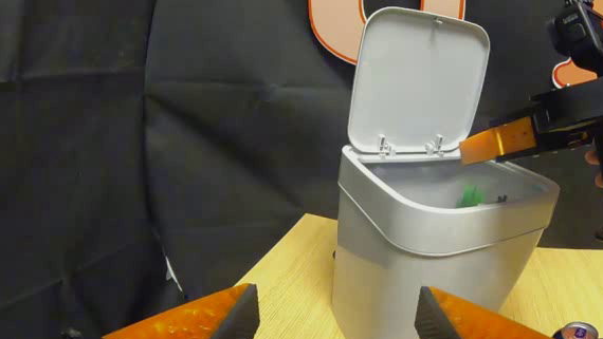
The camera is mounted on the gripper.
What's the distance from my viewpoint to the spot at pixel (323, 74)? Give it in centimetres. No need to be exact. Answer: 63 cm
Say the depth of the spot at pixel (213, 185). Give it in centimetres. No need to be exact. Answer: 78 cm
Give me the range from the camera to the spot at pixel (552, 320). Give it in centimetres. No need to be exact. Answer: 41 cm
